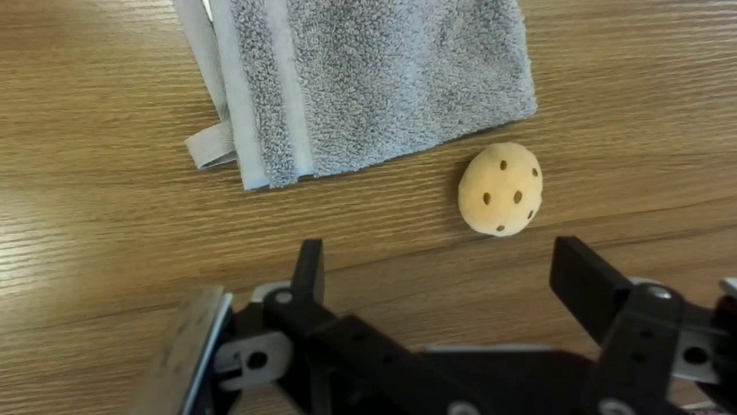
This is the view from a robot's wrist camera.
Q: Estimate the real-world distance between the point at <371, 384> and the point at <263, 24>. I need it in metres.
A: Approximately 0.197 m
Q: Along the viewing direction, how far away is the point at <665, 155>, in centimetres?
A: Approximately 28.0 cm
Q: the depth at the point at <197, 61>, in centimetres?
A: Approximately 22.9 cm
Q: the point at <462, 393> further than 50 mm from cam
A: Yes
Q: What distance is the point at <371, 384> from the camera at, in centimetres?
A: Approximately 7.8 cm
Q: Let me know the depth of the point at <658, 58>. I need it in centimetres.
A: Approximately 26.6 cm
